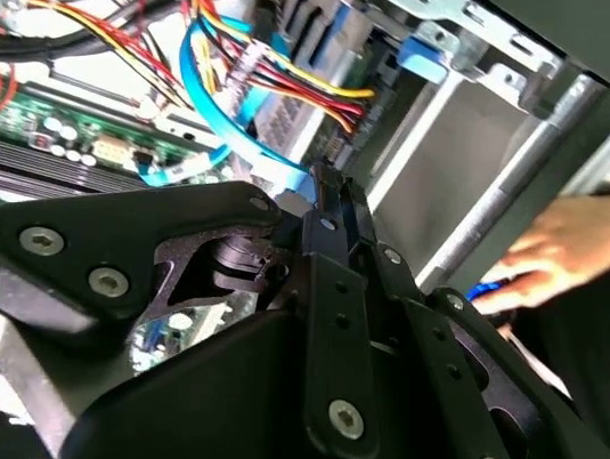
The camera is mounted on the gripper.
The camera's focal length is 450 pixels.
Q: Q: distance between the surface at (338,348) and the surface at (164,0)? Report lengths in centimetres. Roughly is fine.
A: 20 centimetres
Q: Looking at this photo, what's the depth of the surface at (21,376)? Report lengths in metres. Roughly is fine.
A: 0.07 metres
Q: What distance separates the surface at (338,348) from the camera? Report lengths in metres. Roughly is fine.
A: 0.08 metres
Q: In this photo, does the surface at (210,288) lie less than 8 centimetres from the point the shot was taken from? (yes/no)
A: no
